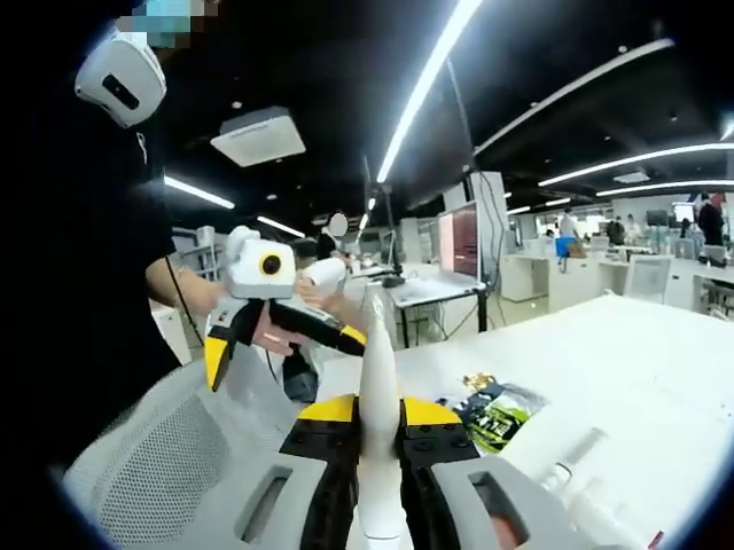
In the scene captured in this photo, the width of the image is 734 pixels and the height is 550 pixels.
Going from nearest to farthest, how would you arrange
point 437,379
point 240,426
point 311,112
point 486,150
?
point 240,426
point 437,379
point 311,112
point 486,150

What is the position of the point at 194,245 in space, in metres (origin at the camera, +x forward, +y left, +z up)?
(4.414, 4.438, 0.944)

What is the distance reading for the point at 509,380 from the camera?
0.382 m

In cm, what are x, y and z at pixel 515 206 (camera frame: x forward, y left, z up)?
(475.5, -309.0, 181.8)

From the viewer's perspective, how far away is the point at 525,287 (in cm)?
328.7

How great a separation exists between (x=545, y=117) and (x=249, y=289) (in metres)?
3.875

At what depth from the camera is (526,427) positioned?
0.821 ft

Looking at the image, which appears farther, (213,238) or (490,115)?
(213,238)

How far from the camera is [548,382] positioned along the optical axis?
34.0 cm

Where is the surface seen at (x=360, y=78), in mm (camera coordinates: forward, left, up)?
(1735, 207, 2059)

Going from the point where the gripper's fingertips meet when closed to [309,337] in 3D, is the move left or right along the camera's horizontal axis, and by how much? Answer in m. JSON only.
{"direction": "left", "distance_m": 0.096}

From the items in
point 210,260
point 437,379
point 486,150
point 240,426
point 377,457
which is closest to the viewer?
point 377,457

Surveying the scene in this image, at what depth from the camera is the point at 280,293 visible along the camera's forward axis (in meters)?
0.268

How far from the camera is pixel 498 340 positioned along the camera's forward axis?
576 mm

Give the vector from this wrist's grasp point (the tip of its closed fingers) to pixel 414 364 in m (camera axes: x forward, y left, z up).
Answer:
(0.400, -0.064, -0.126)

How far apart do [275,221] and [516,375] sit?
18.921 ft

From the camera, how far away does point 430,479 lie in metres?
0.049

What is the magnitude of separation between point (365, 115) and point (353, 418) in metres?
3.180

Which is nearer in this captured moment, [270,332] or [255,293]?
[255,293]

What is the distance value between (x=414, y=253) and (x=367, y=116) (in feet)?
11.057

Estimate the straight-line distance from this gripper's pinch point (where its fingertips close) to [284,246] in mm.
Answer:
201

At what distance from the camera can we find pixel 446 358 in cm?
53.6

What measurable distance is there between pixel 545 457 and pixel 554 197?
6.148m

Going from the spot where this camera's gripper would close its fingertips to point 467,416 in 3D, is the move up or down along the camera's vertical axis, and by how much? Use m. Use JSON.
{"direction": "down", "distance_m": 0.143}

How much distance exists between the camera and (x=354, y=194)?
16.470 ft

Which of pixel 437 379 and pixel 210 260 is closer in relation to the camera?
pixel 437 379

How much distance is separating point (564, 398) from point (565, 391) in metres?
0.022
